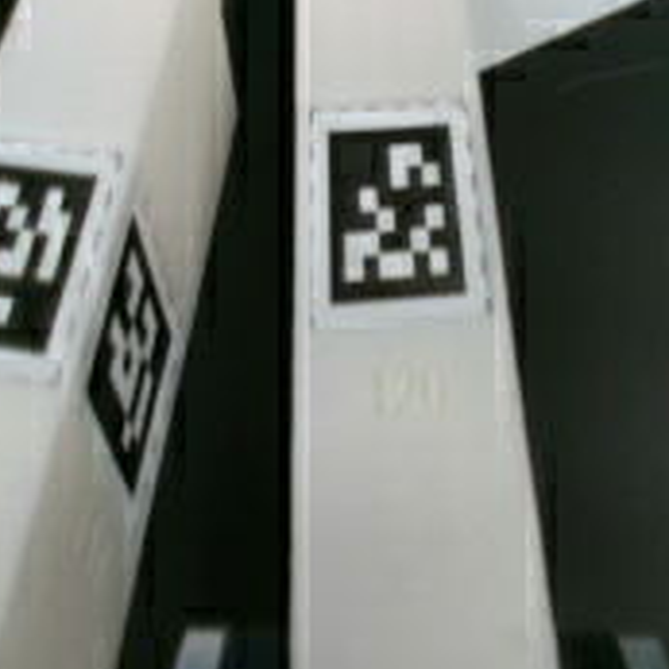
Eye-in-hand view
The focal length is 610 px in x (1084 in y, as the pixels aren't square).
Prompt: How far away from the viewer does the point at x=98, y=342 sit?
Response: 8.2 cm

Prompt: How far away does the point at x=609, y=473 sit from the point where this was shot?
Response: 10.5 cm

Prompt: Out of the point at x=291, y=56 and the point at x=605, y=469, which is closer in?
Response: The point at x=605, y=469

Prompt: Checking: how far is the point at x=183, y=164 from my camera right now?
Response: 10.2 cm

